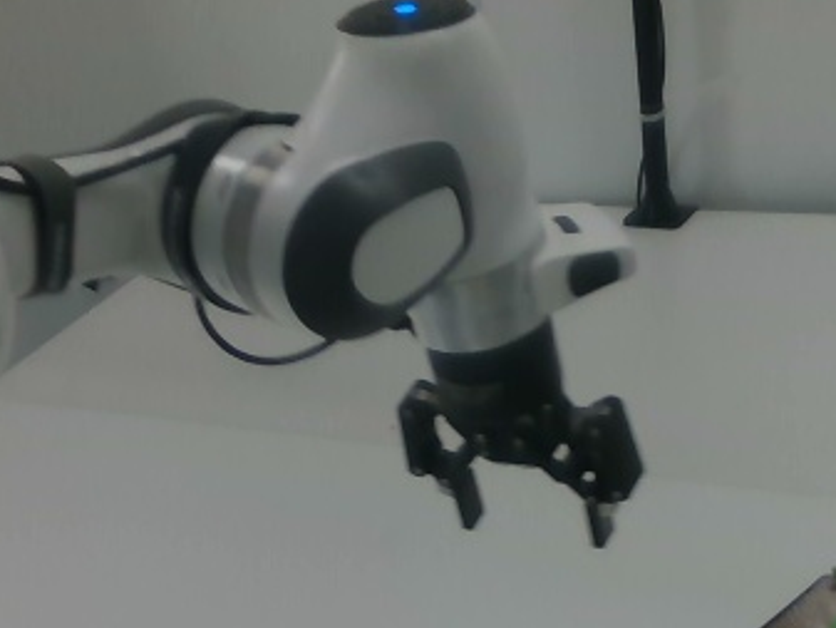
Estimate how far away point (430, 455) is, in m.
0.952
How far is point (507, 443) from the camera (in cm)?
90.0
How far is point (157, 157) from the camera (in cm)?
75.5
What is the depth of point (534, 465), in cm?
90.4
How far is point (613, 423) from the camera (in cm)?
86.8
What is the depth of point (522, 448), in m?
0.885
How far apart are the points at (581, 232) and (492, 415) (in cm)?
11.3
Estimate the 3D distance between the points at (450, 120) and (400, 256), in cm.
7.4
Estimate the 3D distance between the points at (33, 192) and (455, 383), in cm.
25.5
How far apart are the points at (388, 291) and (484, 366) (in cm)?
12.3
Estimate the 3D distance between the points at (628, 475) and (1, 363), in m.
0.405
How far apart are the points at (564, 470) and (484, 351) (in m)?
0.095
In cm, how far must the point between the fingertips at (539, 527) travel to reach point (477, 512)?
4.4
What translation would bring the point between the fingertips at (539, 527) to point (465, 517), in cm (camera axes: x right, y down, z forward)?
-4.7, -0.6, 0.7
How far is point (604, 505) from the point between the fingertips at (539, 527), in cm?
6.4
